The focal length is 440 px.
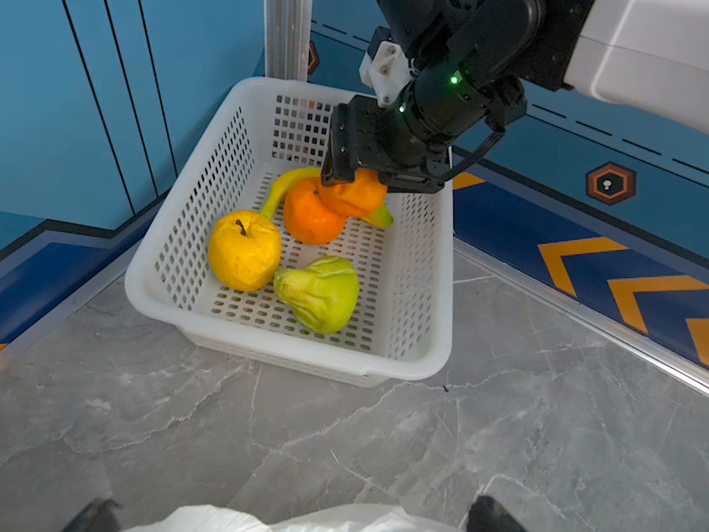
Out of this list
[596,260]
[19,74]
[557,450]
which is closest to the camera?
[19,74]

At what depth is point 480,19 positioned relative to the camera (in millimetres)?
263

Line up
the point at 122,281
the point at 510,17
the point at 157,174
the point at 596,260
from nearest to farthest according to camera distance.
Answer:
1. the point at 510,17
2. the point at 122,281
3. the point at 157,174
4. the point at 596,260

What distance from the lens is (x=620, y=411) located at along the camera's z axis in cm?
45.6

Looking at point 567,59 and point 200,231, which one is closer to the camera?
point 567,59

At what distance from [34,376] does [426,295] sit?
37.1 cm

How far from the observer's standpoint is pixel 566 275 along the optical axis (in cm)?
58.6

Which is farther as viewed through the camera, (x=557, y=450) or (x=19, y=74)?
(x=557, y=450)

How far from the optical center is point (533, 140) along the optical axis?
511mm

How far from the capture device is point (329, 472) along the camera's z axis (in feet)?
1.224

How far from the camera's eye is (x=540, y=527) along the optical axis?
14.91 inches

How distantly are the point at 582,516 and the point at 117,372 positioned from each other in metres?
0.428

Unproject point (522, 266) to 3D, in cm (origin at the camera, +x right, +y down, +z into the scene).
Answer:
(21.4, 0.0, 61.0)

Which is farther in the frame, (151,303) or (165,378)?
(165,378)

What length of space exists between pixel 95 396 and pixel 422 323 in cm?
30.3

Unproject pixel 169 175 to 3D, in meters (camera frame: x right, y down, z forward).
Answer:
(-0.234, -0.106, 0.520)

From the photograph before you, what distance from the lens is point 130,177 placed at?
0.465 metres

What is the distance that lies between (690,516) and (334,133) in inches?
16.95

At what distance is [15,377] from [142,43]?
0.327 meters

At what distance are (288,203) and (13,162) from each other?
10.42 inches

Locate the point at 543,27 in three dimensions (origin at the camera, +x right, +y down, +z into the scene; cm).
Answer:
(9.9, -12.0, 25.3)

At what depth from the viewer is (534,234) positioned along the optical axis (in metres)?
0.576

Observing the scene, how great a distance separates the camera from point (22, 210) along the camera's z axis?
1.203 ft
